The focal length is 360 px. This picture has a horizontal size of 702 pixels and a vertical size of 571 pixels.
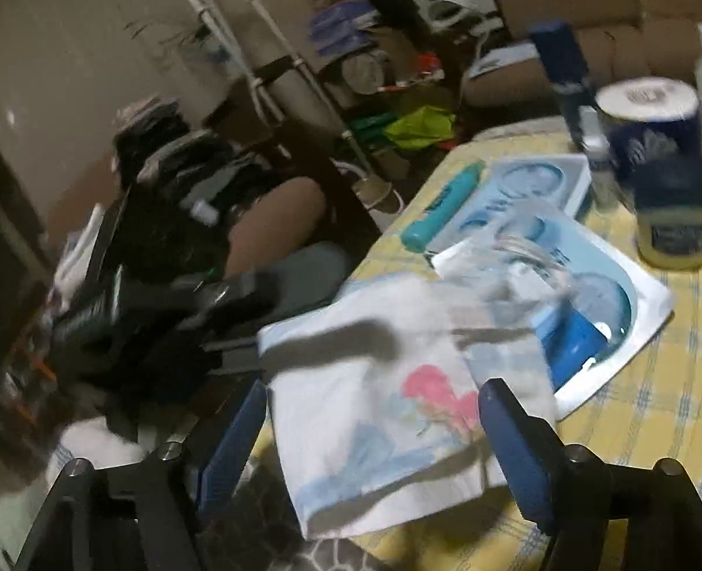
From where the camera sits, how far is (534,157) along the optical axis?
347mm

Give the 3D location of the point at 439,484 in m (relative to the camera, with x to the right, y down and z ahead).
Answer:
(0.028, 0.065, 0.100)

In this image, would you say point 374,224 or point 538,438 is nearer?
point 538,438

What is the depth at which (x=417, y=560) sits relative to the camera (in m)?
0.157

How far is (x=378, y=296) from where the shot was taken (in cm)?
12.7

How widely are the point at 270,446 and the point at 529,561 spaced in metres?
0.238

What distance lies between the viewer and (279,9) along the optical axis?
4.663ft

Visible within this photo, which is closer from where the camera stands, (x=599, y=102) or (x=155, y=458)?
(x=155, y=458)

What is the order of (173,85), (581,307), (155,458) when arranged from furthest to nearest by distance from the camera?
1. (173,85)
2. (581,307)
3. (155,458)

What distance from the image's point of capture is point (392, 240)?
1.442ft

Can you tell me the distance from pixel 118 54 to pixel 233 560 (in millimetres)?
1611

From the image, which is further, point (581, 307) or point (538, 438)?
point (581, 307)

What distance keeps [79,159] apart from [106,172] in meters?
0.135

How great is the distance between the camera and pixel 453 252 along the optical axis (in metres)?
0.297

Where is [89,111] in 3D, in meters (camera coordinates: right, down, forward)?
(-1.023, -0.665, 0.970)

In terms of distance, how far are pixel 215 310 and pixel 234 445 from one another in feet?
0.131

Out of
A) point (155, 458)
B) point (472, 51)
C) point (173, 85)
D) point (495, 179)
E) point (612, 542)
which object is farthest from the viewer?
point (173, 85)

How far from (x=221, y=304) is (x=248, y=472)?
25.4cm

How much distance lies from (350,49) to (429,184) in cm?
140.3

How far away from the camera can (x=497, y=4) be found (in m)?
1.068

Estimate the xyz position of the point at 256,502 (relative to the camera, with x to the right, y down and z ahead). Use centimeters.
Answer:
(-8.3, 18.3, 25.3)

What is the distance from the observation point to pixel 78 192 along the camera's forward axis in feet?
3.256

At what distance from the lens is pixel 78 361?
117 mm
